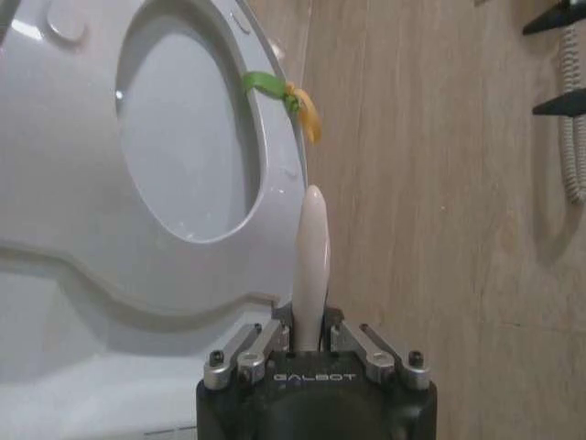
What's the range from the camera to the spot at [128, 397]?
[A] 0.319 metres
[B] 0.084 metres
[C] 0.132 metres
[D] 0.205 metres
[A] 0.319 metres
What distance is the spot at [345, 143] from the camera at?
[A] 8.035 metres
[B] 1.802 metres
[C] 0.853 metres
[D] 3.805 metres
[C] 0.853 metres
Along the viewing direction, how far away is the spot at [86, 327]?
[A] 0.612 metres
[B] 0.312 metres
[B] 0.312 metres
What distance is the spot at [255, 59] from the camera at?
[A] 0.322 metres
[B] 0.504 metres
[B] 0.504 metres
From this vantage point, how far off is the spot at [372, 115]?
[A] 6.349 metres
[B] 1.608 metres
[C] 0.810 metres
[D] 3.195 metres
[C] 0.810 metres
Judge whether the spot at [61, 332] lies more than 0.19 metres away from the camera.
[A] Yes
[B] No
[A] Yes
